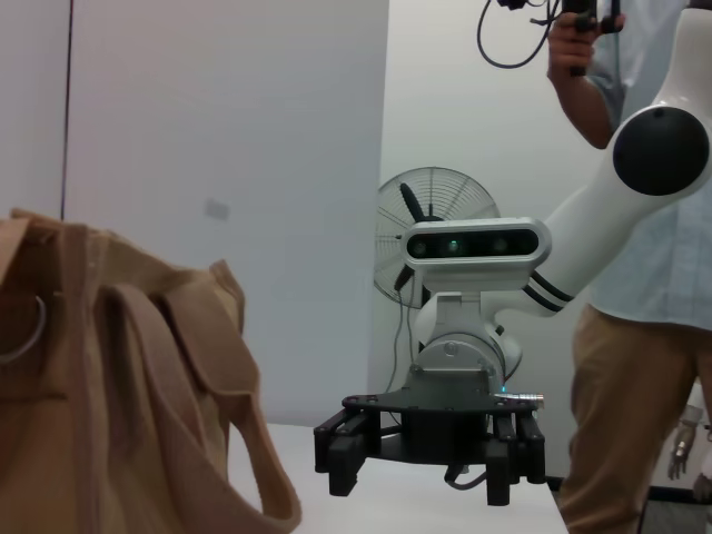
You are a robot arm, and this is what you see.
(1) Tell me how far it is between the fan at (413, 203) and the surface at (427, 58). If something is missing from the image, reply "missing".
Solution: 0.52 meters
(2) What is the direct line distance between the surface at (477, 124) and the surface at (466, 91)?
Solution: 0.12 meters
